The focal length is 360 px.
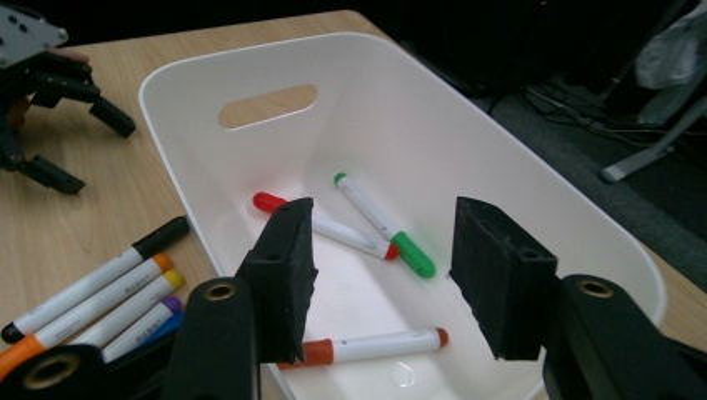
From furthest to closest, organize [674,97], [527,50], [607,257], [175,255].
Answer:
[527,50], [674,97], [175,255], [607,257]

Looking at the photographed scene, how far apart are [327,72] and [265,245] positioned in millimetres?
237

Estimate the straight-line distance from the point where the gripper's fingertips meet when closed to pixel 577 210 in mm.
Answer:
145

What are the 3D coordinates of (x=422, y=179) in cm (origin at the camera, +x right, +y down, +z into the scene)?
(5.7, -1.7, 29.5)

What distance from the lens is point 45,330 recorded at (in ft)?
0.765

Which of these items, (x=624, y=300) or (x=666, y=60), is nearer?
(x=624, y=300)

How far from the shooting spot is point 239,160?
0.297 metres

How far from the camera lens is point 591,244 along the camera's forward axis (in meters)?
0.200

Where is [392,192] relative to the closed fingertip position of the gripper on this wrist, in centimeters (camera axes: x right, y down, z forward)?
(2.7, -1.4, 21.8)

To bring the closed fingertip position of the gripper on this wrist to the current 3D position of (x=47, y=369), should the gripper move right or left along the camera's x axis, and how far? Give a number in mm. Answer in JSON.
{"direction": "left", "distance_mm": 54}

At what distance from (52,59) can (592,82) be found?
227.6 cm

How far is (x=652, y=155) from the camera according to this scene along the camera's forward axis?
5.143ft

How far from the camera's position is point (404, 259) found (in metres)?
0.311

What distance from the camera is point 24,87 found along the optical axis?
304mm

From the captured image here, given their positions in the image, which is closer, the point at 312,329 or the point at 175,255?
the point at 312,329

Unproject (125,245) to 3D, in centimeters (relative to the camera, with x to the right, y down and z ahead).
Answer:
(-18.6, 3.7, 29.5)

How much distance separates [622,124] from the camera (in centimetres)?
176.2

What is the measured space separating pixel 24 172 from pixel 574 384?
0.381m

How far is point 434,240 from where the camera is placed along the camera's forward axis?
1.012 feet

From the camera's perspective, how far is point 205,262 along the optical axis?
0.971 ft

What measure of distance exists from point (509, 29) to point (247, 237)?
151.3cm

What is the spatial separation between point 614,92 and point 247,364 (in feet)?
7.476

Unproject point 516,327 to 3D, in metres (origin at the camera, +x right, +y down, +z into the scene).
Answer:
(0.033, 0.026, 0.074)

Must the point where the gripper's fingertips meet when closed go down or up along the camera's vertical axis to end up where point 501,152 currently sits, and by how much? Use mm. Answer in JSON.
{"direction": "up", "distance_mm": 37}

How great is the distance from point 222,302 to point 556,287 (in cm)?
6.2

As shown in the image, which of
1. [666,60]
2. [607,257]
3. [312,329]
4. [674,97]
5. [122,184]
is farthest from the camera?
[674,97]

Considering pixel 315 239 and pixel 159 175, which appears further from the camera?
pixel 159 175
